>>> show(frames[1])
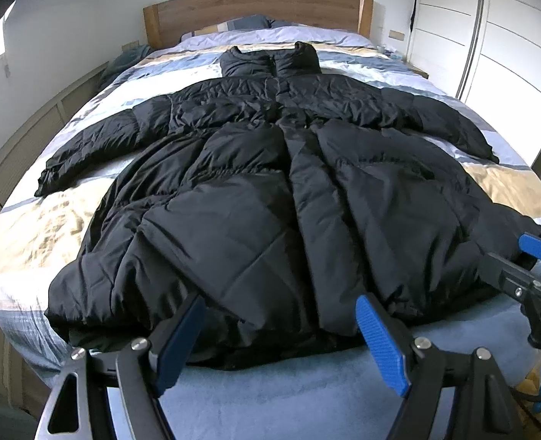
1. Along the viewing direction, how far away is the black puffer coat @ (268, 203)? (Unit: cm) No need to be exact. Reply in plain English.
I'd say 19cm.
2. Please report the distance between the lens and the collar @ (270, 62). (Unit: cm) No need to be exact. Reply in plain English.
I'd say 57cm.
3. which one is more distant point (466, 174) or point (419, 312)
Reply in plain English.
Point (466, 174) sits farther back.
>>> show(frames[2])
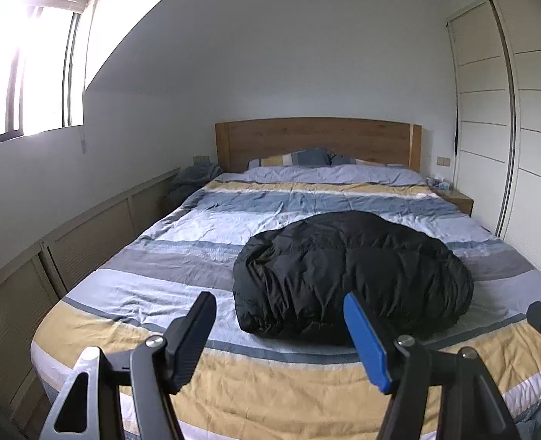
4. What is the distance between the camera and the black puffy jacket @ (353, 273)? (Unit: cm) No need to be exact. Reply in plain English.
About 43cm.
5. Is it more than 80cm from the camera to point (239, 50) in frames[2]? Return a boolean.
True
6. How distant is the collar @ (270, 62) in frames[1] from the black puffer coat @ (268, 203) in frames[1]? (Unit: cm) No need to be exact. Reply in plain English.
My estimate is 58cm.
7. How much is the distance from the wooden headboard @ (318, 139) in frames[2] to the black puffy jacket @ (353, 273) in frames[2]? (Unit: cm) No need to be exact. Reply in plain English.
They're about 168cm apart.
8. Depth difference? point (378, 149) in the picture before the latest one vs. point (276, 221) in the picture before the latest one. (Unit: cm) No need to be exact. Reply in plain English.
Estimated 9cm.
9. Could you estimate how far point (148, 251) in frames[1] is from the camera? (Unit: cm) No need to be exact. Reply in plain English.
17cm.
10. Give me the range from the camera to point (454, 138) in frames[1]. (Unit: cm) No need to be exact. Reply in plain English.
Its depth is about 40cm.
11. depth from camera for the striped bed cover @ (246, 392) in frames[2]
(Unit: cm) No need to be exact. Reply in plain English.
Somewhere near 34cm.
